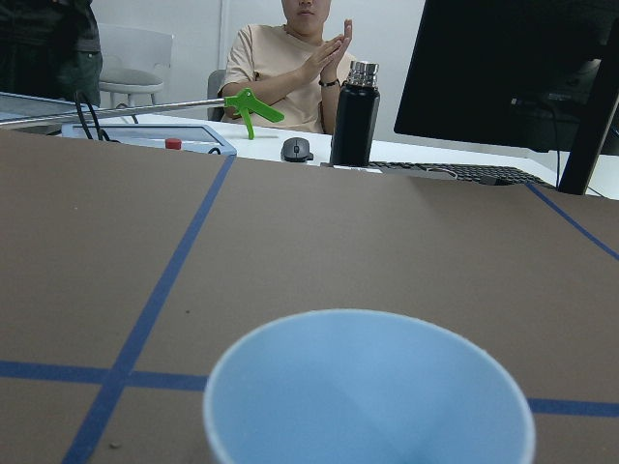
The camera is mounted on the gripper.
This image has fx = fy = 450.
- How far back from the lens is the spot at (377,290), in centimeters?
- ~32.0 centimeters
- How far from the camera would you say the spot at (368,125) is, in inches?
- ~29.5 inches
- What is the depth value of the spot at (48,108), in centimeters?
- ~98.5 centimeters
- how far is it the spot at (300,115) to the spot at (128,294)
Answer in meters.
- ~1.266 meters
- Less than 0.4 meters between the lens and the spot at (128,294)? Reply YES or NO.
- YES
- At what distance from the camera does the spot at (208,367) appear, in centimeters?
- ~22.9 centimeters
